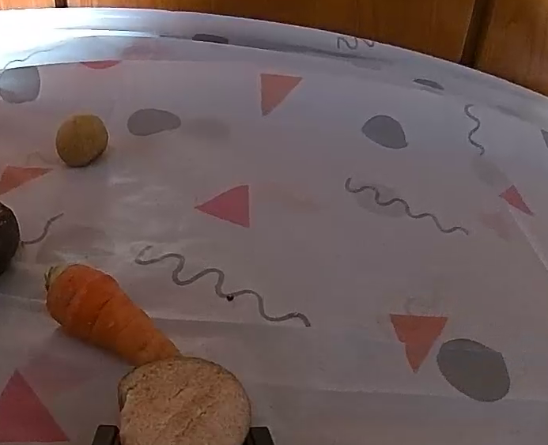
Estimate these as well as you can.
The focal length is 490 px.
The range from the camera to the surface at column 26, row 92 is 0.27m.
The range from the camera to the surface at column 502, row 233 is 0.24m.
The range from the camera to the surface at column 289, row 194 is 0.23m.
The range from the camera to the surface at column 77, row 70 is 0.28m.
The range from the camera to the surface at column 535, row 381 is 0.16m.
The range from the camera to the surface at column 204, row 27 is 0.40m.
